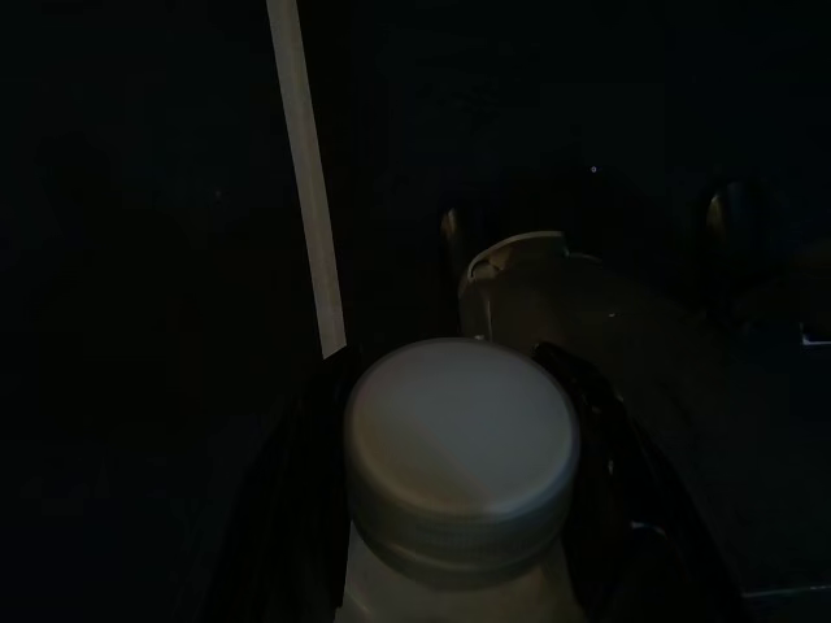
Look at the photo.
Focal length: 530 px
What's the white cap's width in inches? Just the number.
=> 1.3
